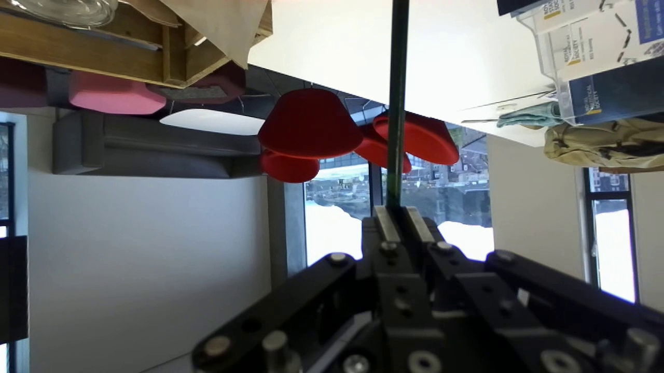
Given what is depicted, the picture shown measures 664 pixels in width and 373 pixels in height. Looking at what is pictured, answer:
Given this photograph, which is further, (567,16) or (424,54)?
(424,54)

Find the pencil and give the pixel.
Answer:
[397,103]

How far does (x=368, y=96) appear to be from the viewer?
41.15 inches

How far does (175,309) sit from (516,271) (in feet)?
15.380

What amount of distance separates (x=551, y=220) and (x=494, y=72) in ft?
8.886

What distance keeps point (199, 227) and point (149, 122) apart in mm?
1549

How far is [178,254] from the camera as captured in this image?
423.0cm

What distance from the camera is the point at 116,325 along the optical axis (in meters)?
3.728

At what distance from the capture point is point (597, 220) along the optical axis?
3.036 metres

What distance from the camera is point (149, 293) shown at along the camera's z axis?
13.041 ft

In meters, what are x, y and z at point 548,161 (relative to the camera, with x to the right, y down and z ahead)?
(1.929, -0.211, 3.094)

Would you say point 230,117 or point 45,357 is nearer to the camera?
point 230,117

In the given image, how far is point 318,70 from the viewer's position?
0.836 metres

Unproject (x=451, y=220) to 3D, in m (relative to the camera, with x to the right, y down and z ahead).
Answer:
(1.532, 0.428, 4.354)

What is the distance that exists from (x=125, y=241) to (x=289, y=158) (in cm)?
197.6

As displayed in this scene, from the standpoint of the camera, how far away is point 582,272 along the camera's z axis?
9.654ft

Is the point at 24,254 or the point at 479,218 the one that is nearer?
the point at 24,254

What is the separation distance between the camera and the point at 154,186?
13.408 ft
